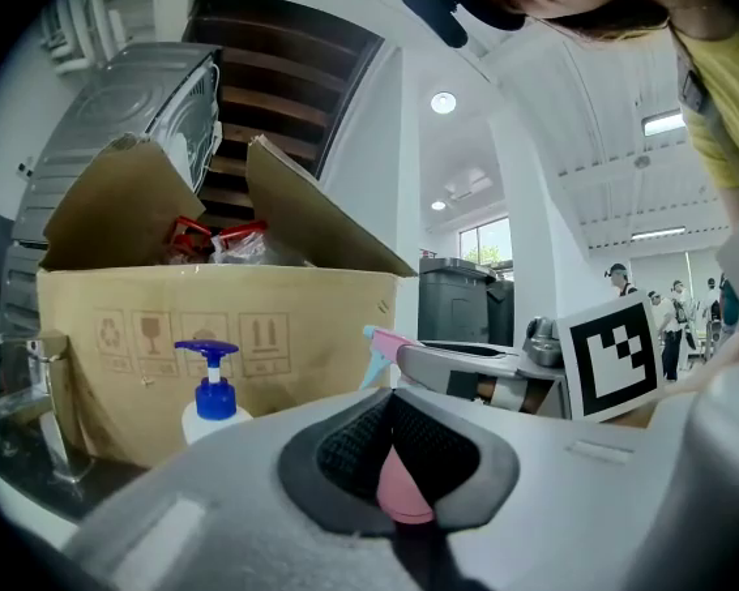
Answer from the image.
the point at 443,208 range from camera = 216 inches
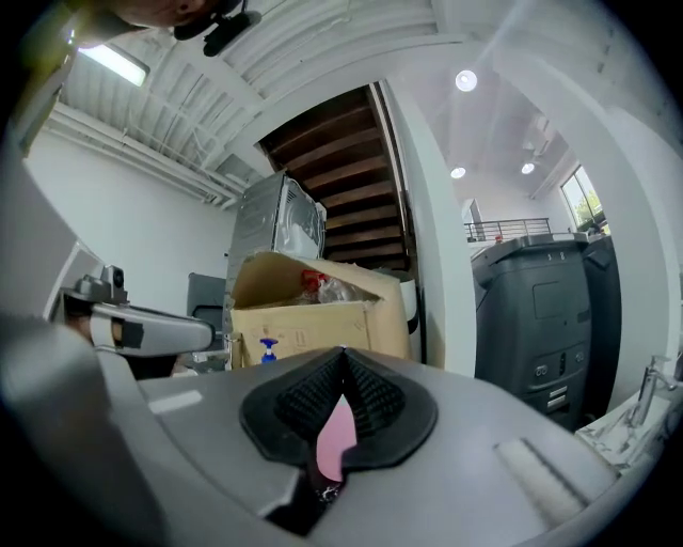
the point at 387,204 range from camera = 68 inches
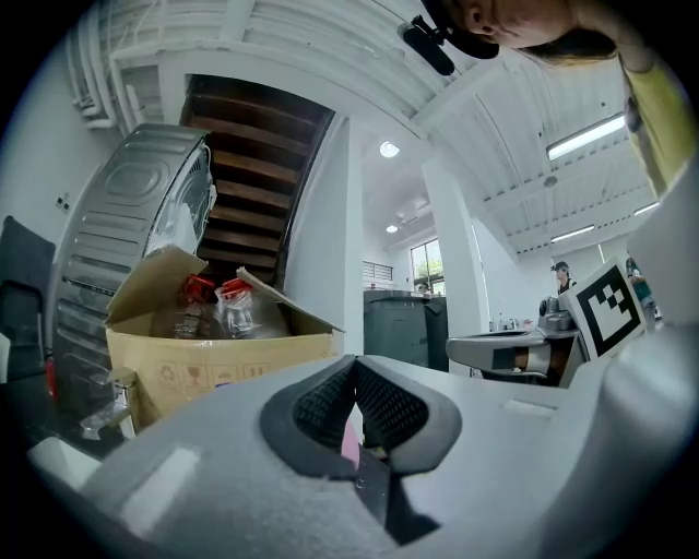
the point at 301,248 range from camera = 61 inches
